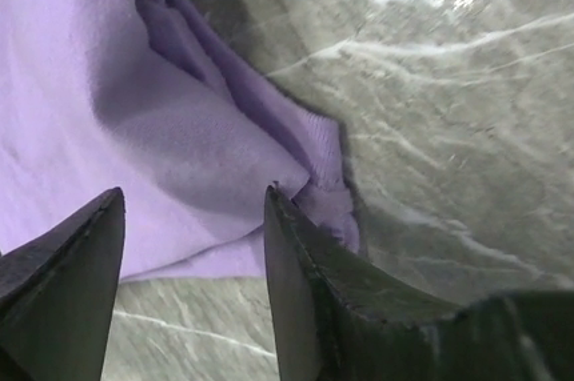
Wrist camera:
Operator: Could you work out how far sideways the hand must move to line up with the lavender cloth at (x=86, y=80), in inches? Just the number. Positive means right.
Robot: -1.1
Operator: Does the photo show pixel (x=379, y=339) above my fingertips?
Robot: no
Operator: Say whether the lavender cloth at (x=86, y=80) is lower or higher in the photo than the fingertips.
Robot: higher
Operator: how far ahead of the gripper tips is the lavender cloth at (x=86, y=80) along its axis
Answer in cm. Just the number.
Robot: 2.0
